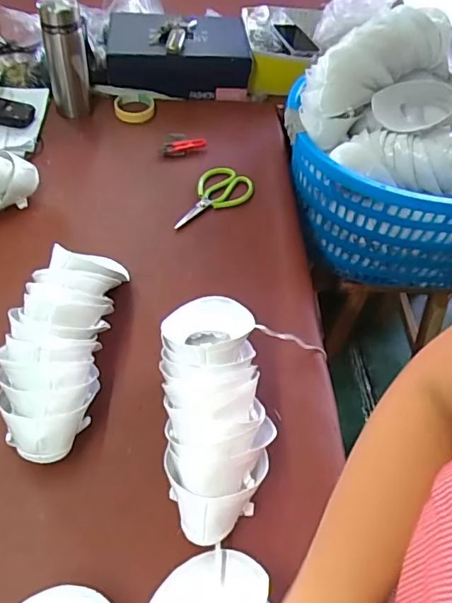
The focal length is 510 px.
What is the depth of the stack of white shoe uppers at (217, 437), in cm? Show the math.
Endpoints: (208, 297), (220, 546)
Actual size ~ 31.1 cm
Apparent size = sqrt((220 - 208)**2 + (546 - 297)**2) = 249 px
Distance from the camera = focal length * actual size / apparent size = 510 * 31.1 / 249 = 63.7 cm
